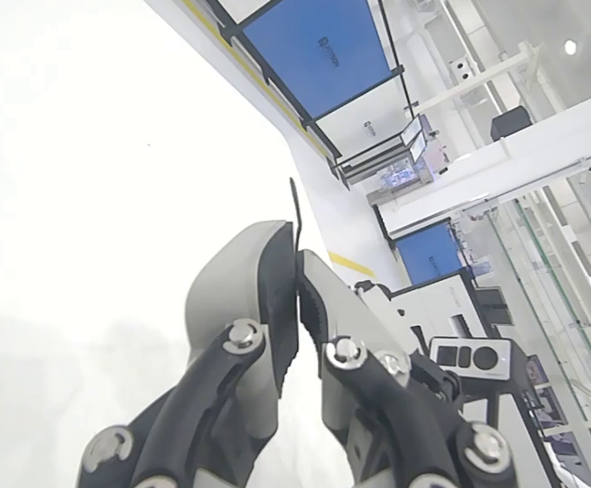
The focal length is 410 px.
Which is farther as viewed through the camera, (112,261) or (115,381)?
(112,261)

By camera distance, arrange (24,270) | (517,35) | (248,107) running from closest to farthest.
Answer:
1. (24,270)
2. (248,107)
3. (517,35)

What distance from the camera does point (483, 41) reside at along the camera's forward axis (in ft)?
15.53

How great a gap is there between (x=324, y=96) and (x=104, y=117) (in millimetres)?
3140

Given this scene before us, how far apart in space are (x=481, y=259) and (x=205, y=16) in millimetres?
4390

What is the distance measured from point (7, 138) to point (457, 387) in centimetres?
30.7

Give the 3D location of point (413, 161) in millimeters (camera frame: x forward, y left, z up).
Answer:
(4207, -1287, 903)

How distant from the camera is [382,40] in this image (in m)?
2.93

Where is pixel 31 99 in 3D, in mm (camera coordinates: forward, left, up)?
(244, 170, 93)

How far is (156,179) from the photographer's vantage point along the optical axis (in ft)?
1.10

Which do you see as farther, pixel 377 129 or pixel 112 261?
pixel 377 129

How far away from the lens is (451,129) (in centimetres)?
477.0

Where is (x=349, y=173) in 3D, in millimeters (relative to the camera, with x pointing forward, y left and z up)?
(4272, -604, 776)

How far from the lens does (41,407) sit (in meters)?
0.18

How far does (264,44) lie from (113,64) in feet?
8.16

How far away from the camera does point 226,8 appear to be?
86.39 inches

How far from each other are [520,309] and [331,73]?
3929mm

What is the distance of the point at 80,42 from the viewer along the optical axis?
30.9 cm

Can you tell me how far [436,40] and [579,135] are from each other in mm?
2637

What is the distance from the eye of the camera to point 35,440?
174 millimetres

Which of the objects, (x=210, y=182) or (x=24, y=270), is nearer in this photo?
(x=24, y=270)

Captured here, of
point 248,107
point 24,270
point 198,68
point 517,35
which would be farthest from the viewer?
point 517,35

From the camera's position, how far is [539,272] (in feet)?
16.03
